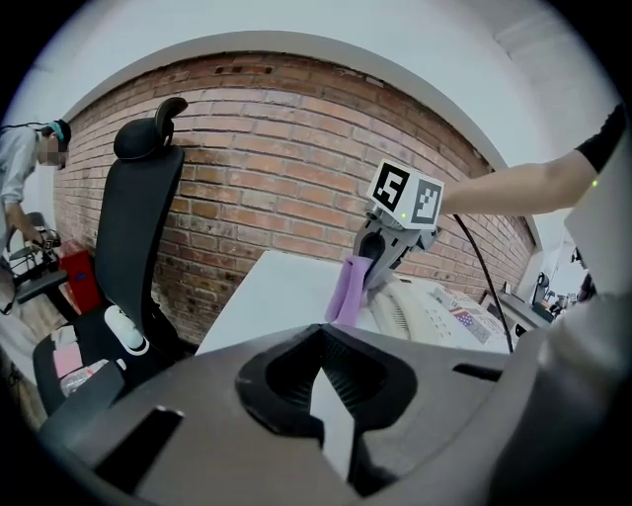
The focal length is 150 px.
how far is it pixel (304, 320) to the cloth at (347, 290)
about 3.5 in
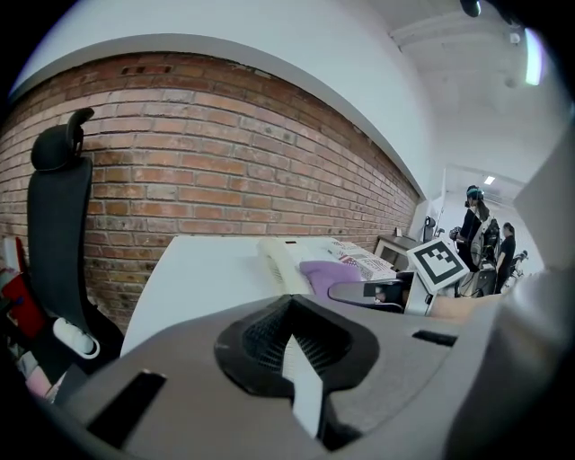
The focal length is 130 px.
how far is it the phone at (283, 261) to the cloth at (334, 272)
about 4.2 in
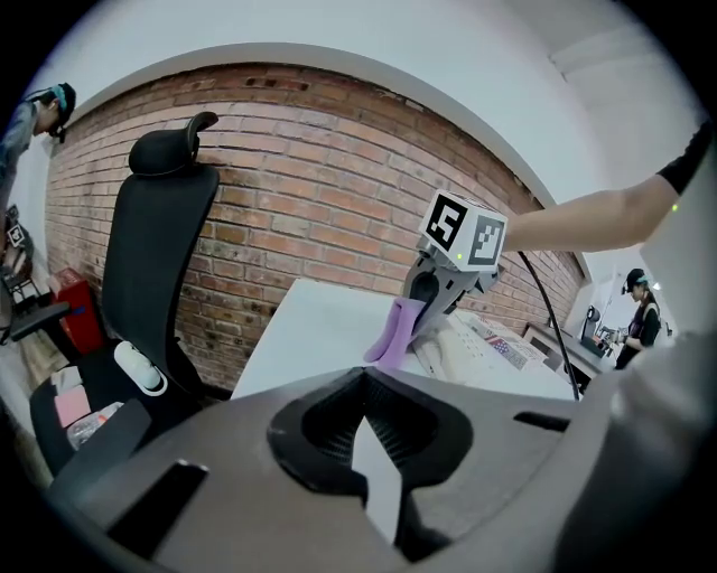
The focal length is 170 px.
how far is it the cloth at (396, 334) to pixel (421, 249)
about 4.8 in
